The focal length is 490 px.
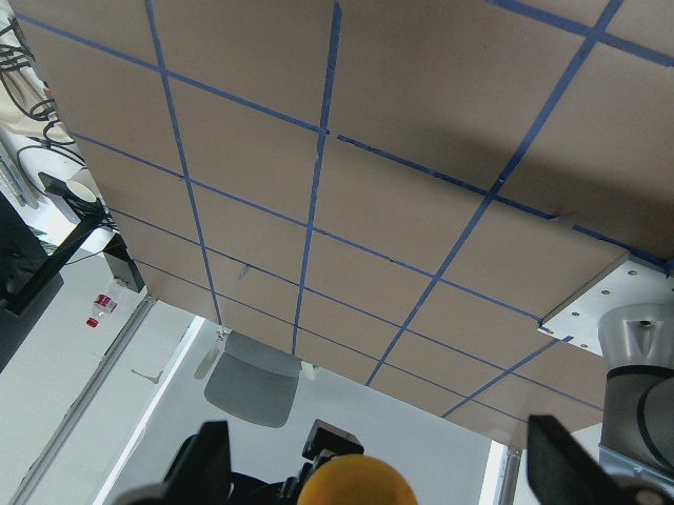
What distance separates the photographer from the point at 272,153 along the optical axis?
74.1 cm

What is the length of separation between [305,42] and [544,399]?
3.043ft

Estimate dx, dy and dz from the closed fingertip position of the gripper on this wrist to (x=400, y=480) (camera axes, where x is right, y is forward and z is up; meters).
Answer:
(0.008, -0.001, -0.016)

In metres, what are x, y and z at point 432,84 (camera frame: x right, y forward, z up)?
(0.103, 0.542, 0.186)

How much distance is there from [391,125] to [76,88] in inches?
20.74

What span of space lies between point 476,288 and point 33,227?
4.250 ft

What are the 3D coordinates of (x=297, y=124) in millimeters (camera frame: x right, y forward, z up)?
(-57, 670, 175)

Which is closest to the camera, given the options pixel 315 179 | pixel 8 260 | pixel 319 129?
pixel 319 129

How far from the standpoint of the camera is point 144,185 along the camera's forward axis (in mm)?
960

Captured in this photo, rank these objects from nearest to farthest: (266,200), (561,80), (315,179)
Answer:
(561,80), (315,179), (266,200)

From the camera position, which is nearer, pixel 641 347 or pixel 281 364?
pixel 641 347

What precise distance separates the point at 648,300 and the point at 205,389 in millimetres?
2084

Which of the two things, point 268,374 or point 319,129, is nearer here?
point 319,129

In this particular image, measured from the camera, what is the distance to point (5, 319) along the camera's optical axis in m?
1.256

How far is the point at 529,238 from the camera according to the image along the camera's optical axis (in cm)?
68.8

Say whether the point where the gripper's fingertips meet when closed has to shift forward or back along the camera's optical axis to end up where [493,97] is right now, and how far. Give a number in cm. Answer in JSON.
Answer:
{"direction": "forward", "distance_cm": 36.8}

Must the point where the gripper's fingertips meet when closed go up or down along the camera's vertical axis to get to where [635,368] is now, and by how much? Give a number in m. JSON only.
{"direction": "down", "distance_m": 0.100}

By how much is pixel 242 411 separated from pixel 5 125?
64.62 inches

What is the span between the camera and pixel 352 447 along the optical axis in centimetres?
26.2

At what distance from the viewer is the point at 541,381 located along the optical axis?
1032 mm

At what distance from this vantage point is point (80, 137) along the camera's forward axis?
2.956 feet

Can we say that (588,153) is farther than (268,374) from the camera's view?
No

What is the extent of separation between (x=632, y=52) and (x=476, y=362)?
761 millimetres

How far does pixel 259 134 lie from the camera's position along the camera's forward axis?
28.13 inches

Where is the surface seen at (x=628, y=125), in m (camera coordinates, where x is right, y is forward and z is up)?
(0.295, 0.498, 0.130)

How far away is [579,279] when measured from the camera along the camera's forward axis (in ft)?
2.366

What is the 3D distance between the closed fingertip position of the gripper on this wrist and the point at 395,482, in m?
0.017
